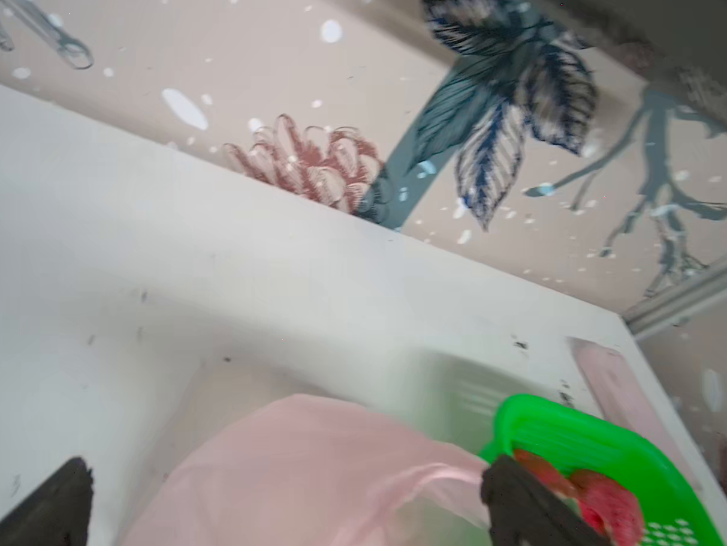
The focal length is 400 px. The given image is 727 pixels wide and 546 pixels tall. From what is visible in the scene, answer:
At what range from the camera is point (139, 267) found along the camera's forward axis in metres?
0.375

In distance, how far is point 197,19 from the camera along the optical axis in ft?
1.310

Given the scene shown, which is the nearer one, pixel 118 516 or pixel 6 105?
pixel 118 516

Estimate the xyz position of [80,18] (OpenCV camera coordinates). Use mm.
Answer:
(-305, -257, 372)

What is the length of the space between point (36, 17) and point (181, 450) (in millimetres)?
443

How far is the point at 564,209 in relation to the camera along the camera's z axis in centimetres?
70.8

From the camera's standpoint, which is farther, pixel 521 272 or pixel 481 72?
pixel 521 272

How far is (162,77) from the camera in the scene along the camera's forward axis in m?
0.435

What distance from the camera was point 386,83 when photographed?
1.638 feet

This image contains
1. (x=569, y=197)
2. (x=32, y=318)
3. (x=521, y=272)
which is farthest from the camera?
(x=521, y=272)

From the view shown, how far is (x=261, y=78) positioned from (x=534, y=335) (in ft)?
1.802

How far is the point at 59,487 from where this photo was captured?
0.074 m

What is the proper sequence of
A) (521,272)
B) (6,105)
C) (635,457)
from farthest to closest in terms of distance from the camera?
(521,272) → (635,457) → (6,105)

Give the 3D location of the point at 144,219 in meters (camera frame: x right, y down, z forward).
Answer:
(-0.241, -0.055, 0.406)

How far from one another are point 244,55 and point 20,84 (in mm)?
274

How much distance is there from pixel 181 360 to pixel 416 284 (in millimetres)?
359

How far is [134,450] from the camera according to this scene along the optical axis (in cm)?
29.6

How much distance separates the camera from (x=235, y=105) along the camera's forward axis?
1.571 feet

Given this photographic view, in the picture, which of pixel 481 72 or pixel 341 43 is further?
pixel 481 72

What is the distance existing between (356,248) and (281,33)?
278 millimetres

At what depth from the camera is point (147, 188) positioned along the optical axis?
43.0cm

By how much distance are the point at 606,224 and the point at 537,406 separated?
428 mm

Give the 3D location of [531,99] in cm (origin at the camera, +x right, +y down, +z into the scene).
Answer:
(20.8, -20.9, 55.3)
